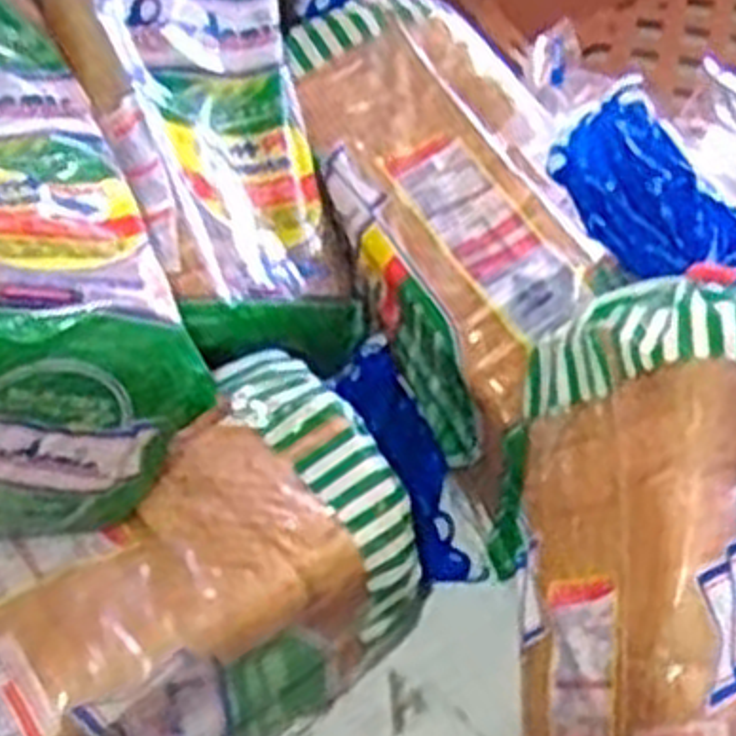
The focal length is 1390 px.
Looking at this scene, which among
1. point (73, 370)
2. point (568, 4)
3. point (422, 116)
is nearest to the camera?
point (73, 370)

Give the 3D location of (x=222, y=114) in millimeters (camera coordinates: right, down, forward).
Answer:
(-65, -114, 632)

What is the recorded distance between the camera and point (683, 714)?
1.490 feet

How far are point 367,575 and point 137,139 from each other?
20.7 cm

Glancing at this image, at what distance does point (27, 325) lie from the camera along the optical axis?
0.48m

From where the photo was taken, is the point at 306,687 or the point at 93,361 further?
the point at 306,687

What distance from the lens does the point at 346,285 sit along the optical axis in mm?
613

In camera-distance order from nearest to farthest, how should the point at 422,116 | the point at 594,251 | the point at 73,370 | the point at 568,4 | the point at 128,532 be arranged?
1. the point at 73,370
2. the point at 128,532
3. the point at 594,251
4. the point at 422,116
5. the point at 568,4

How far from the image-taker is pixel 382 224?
627mm

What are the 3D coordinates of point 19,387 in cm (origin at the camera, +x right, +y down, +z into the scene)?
(-11.8, 0.7, 47.7)

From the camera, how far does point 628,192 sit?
1.879ft

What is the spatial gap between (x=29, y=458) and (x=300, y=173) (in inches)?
8.19

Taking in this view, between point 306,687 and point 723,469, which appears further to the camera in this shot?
point 306,687

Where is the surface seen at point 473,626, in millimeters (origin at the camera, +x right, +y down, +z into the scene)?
(47, 115, 612)

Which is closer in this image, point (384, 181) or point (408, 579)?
point (408, 579)

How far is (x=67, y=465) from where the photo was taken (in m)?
0.51

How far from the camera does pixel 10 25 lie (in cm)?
60.4

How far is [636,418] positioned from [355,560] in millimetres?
120

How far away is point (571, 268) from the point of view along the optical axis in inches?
23.42

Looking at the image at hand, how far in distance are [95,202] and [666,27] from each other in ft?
1.49

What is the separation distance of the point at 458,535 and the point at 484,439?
47 millimetres

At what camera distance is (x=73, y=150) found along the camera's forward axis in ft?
1.86

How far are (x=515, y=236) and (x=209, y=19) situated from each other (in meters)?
0.18
